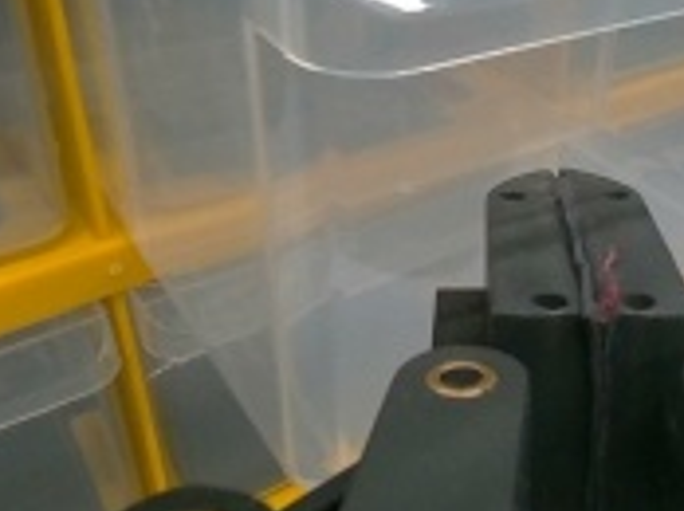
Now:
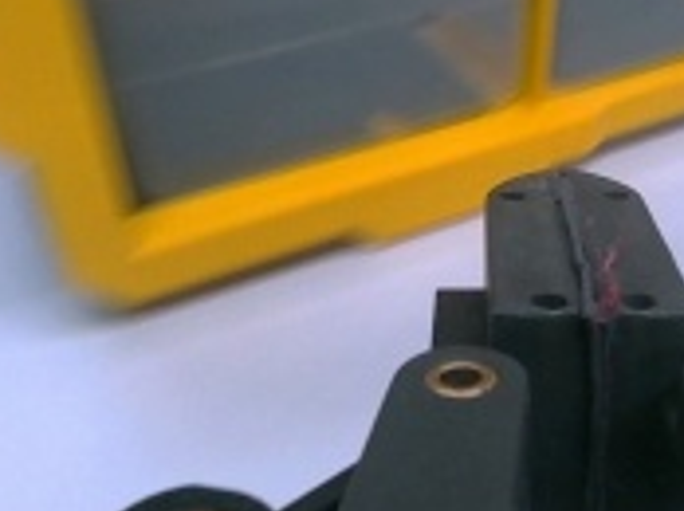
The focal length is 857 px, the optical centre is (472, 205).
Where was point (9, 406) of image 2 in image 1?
out of view
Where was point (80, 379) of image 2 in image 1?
out of view
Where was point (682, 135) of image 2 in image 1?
out of view
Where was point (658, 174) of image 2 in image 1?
out of view
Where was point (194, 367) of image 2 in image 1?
out of view
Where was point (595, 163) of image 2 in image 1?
out of view
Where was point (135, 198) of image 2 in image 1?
out of view
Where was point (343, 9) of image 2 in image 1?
out of view
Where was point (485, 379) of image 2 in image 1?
on the gripper
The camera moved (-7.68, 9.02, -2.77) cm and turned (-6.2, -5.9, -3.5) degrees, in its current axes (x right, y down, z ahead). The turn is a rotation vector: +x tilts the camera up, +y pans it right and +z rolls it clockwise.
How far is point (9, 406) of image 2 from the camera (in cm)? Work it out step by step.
Match in image 1: out of view, so can't triangulate
Estimated depth ≈ 19.1 cm
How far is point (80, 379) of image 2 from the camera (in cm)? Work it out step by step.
Match in image 1: out of view, so can't triangulate
Estimated depth ≈ 19.8 cm
